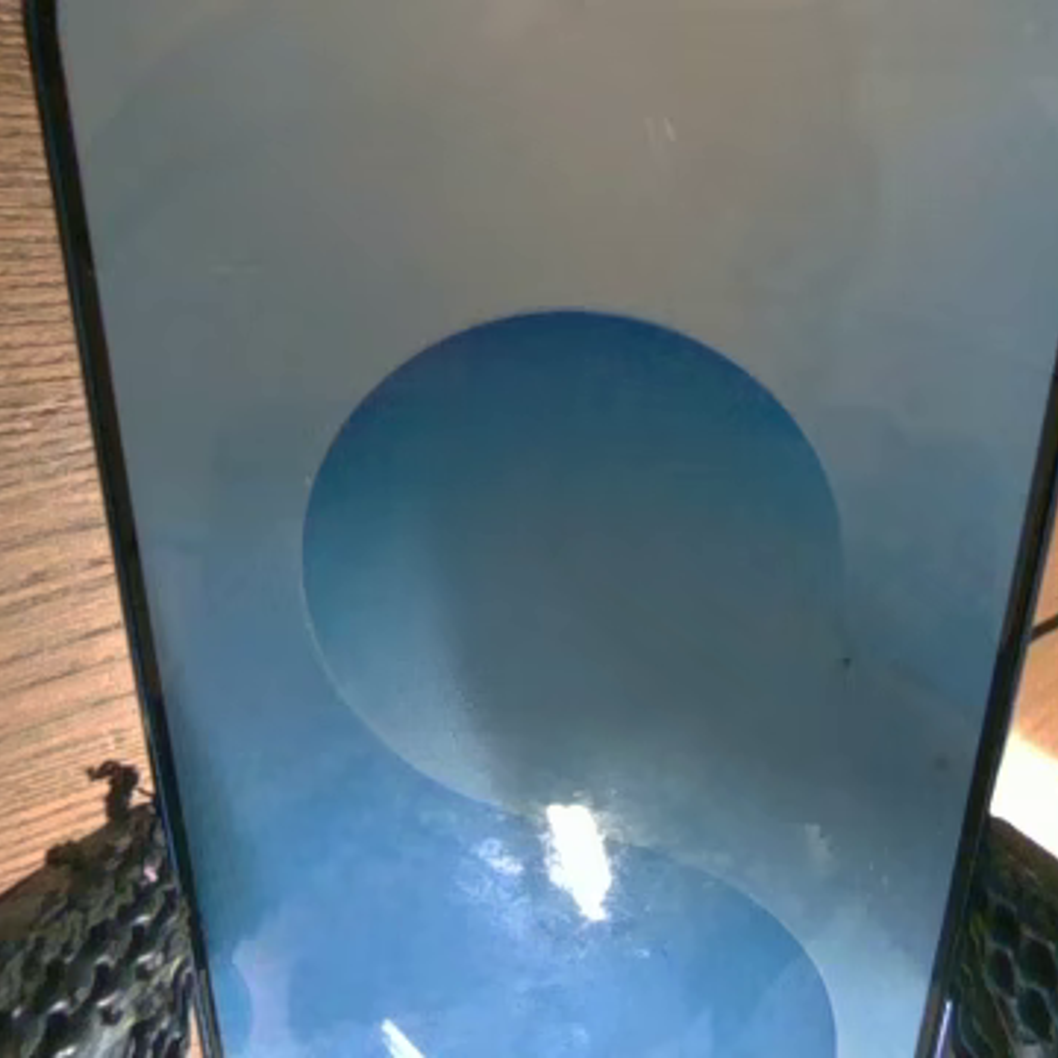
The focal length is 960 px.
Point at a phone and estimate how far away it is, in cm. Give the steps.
Location: (580, 289)
Edge pixels: (113, 529), (1047, 529)
Size in the image = 1047 - 113 = 934 px
Physical size ≈ 7.8 cm
Depth = focal length × physical size / size in the image = 960 × 7.8 / 934 = 8.0 cm
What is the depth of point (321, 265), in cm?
7.4
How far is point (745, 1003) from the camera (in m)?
0.093
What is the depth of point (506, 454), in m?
0.078
